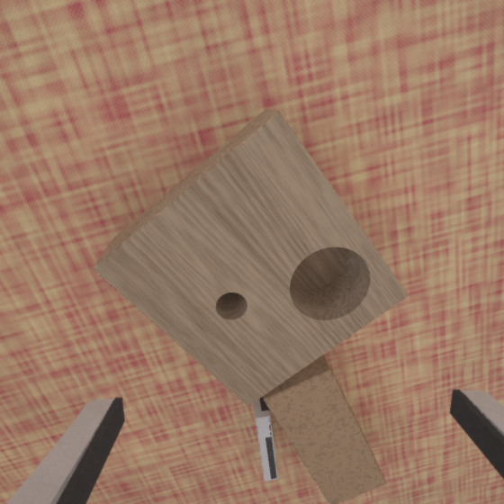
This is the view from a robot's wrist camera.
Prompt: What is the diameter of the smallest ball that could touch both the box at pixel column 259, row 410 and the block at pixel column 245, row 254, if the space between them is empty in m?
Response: 0.018

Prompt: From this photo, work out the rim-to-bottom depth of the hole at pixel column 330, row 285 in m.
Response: 0.031

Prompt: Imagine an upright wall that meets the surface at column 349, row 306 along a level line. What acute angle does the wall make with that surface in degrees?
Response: 1

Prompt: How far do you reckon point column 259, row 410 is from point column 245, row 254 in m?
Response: 0.105

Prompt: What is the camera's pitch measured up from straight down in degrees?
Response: 23

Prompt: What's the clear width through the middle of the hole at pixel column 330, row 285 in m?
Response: 0.038

